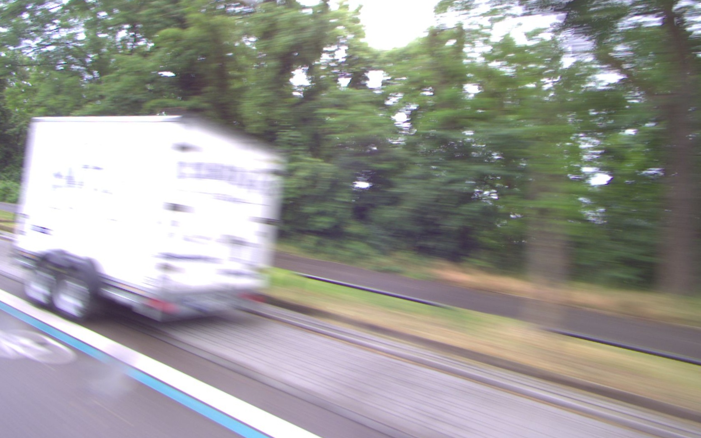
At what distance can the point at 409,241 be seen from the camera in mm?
13115

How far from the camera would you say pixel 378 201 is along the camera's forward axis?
575 inches

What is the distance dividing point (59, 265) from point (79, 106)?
57.7 ft

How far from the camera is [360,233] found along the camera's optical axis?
13.7 meters

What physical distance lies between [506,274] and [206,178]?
10219 mm

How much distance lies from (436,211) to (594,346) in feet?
23.0

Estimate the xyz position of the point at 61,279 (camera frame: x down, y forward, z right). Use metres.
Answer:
(0.75, 5.36, -3.72)

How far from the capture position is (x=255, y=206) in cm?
588

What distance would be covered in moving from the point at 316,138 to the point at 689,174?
478 inches

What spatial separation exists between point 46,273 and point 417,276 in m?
8.79

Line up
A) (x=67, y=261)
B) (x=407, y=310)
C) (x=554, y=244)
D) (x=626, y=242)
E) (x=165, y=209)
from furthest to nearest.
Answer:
(x=626, y=242)
(x=407, y=310)
(x=554, y=244)
(x=67, y=261)
(x=165, y=209)

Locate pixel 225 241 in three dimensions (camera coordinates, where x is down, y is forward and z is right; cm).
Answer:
(29, 549, -165)

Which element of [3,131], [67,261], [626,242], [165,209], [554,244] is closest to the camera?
[165,209]

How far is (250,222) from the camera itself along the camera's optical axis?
231 inches

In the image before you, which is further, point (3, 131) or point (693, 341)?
point (3, 131)

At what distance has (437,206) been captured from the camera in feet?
41.8

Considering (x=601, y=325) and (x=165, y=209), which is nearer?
(x=165, y=209)

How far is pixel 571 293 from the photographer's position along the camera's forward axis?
10.1 meters

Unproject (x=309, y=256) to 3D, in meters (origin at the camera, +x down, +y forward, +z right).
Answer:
(1.22, 14.10, -1.41)

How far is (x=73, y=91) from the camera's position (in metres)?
19.3

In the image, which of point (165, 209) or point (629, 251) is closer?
point (165, 209)

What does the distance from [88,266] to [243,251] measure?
183 centimetres

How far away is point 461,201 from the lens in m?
11.9
